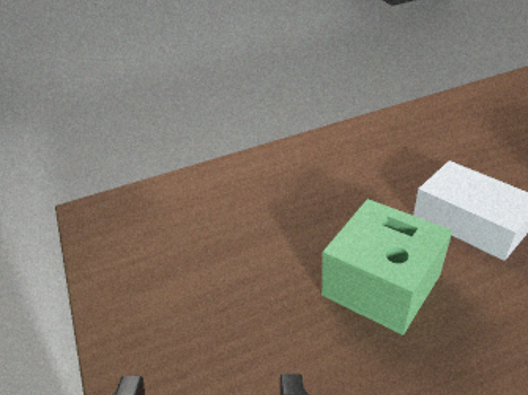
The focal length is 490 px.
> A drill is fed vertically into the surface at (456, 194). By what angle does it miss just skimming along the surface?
89°
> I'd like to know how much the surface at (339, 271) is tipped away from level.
90°
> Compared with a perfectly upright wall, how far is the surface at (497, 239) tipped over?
0°
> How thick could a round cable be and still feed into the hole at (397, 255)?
1.5 cm
